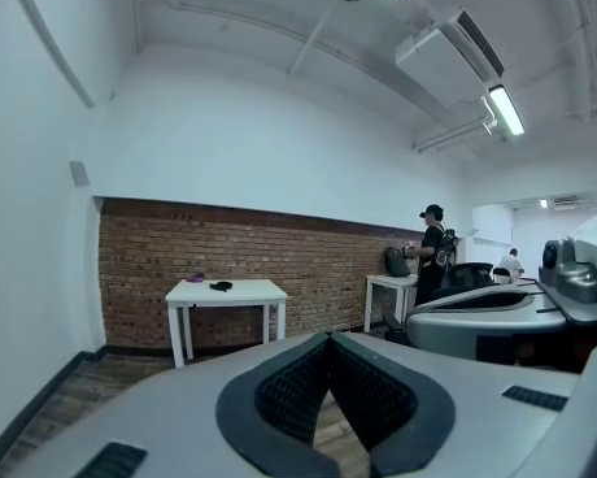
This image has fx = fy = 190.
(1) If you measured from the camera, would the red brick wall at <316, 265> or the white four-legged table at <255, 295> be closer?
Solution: The white four-legged table
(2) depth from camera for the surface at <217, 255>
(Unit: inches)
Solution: 71.3 inches
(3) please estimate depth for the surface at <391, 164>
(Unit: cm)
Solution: 248.5 centimeters
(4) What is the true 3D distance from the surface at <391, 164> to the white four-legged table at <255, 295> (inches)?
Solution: 96.4 inches
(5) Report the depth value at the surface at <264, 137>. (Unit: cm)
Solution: 183.4 centimeters
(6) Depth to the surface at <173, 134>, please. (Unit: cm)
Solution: 152.3 centimeters
